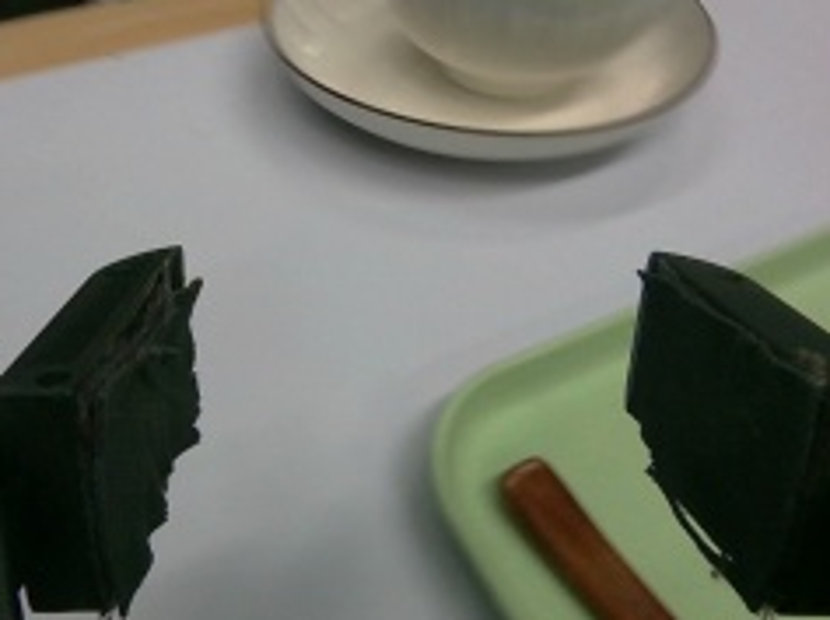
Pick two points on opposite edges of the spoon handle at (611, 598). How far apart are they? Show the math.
Real size: about 1.4 cm
Opposite edges: (592, 615), (637, 577)
Apparent size = sqrt((637 - 592)^2 + (615 - 577)^2) = 59 px
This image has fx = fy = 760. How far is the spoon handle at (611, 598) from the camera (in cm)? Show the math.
Distance = focal length * real size / apparent size = 760 * 1.4 / 59 = 18.0 cm
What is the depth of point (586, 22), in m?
0.255
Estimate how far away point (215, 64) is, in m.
0.344
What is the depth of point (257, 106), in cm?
32.0
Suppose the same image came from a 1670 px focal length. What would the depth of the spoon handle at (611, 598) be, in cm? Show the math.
Distance = focal length * real size / apparent size = 1670 * 1.4 / 59 = 39.6 cm
